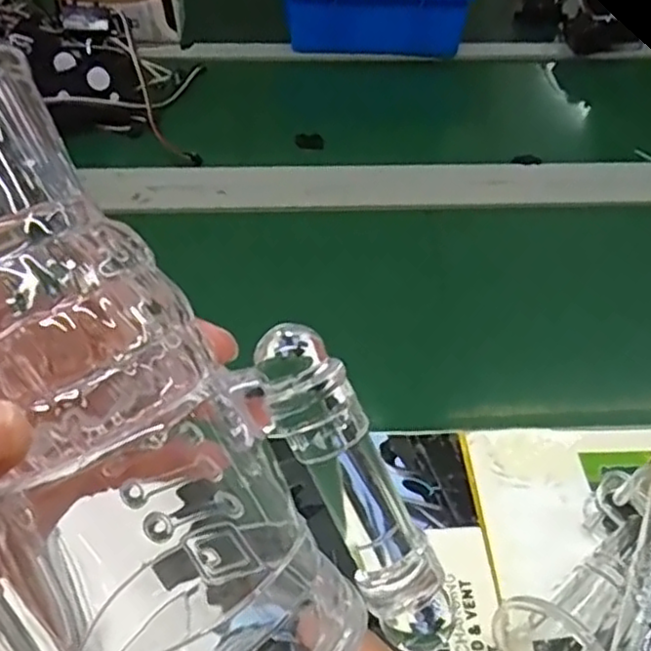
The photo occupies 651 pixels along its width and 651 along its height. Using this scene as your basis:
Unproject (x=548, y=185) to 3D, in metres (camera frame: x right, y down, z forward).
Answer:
(0.252, -0.158, 0.791)

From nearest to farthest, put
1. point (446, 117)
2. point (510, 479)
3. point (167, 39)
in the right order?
point (510, 479) < point (167, 39) < point (446, 117)

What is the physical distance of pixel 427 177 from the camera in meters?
0.793

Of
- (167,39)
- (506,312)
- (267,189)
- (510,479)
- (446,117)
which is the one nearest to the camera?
(510,479)

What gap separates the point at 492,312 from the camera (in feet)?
2.939

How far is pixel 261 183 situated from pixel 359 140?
367mm

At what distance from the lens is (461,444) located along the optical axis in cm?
51.3

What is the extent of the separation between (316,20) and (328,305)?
42.6 cm

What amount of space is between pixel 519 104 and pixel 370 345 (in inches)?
19.26

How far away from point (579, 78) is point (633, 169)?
0.328 meters

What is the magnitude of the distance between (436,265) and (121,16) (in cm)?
54.4

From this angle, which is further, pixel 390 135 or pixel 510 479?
pixel 390 135

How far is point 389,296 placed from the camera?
853mm

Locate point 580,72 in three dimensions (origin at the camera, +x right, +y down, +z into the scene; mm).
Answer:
(387, -383, 1063)

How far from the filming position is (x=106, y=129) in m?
0.871

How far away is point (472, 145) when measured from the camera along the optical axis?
1.137 m

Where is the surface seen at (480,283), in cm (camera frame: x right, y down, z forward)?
(19.2, -5.2, 86.2)

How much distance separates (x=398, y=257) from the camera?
2.697ft

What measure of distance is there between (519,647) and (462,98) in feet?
2.896

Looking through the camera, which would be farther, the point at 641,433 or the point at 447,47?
the point at 447,47

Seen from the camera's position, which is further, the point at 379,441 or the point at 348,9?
the point at 348,9

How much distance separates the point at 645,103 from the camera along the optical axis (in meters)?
1.055

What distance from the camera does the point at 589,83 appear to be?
106.9 cm
